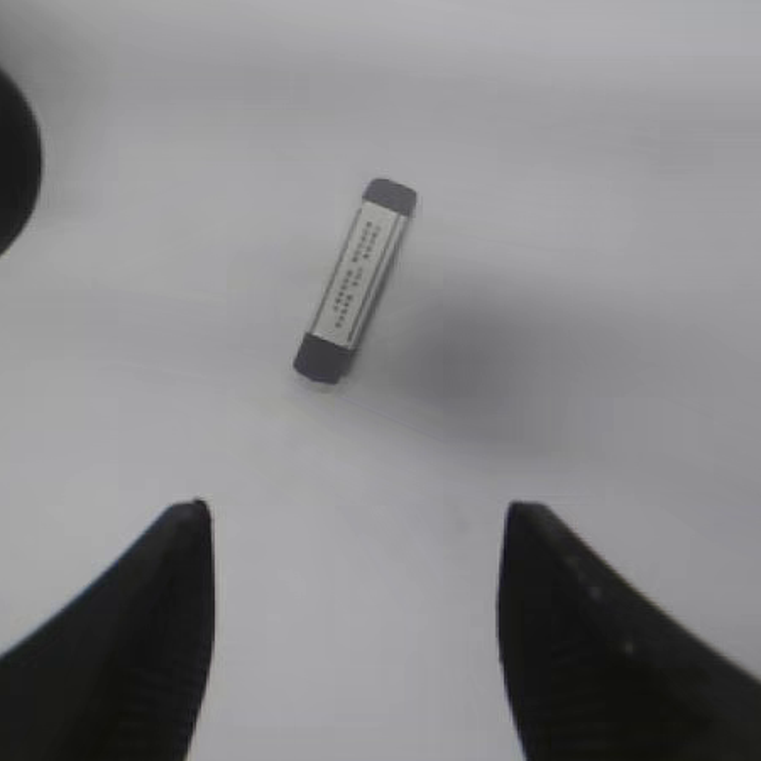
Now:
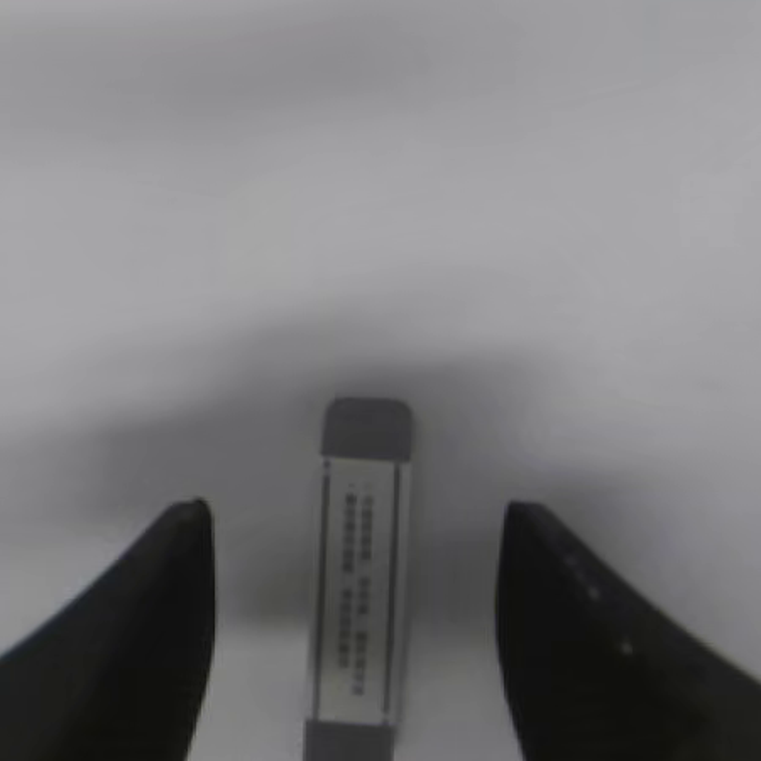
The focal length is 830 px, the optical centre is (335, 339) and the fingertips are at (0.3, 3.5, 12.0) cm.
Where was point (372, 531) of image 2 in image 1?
[373, 245]
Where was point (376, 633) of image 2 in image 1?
[358, 297]
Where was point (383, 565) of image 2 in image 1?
[373, 264]
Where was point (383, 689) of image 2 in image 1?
[352, 327]
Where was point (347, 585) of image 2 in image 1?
[351, 268]
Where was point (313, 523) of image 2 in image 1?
[344, 232]
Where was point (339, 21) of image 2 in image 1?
out of view
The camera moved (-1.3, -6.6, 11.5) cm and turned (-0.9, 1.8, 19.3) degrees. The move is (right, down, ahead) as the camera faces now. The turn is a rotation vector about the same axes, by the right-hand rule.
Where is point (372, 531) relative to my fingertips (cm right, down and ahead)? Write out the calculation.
In image 1: (373, 245)
Lens distortion: small
With the camera's turn undone = (373, 245) rotated by (0.9, -1.8, -19.3) degrees = (312, 229)
Parallax in y = 229 - 531 = -302 px
Pixels from centre = 229 - 339 = -110 px
Depth = (focal length * move down - pixels from centre * move ahead) / parallax = (830 * (-6.6) - (-110) * 11.5) / (-302) = (-5478 - (-1265)) / (-302) = -4213 / (-302) = 14.0 cm
Right of the camera = (x - centre x) * depth / focal length = (372 - 335) * 14.0 / 830 = 0.6 cm
Down from the camera = (y - centre y) * depth / focal length = (531 - 339) * 14.0 / 830 = 3.2 cm
Offset = (right, down, depth) - fingertips = (0.6, 3.2, 14.0) - (0.3, 3.5, 12.0) = (0.3, -0.3, 2.0) cm
Would closing now pinch that exact spot? no
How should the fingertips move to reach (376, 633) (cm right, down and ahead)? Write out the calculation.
In image 1: (358, 297)
Lens distortion: small
With the camera's turn undone = (358, 297) rotated by (0.9, -1.8, -19.3) degrees = (315, 283)
Parallax in y = 283 - 633 = -350 px
Pixels from centre = 283 - 339 = -56 px
Depth = (focal length * move down - pixels from centre * move ahead) / parallax = (830 * (-6.6) - (-56) * 11.5) / (-350) = (-5478 - (-644)) / (-350) = -4834 / (-350) = 13.8 cm
Right of the camera = (x - centre x) * depth / focal length = (376 - 335) * 13.8 / 830 = 0.7 cm
Down from the camera = (y - centre y) * depth / focal length = (633 - 339) * 13.8 / 830 = 4.9 cm
Offset = (right, down, depth) - fingertips = (0.7, 4.9, 13.8) - (0.3, 3.5, 12.0) = (0.4, 1.4, 1.8) cm
Would closing now pinch that exact spot? no
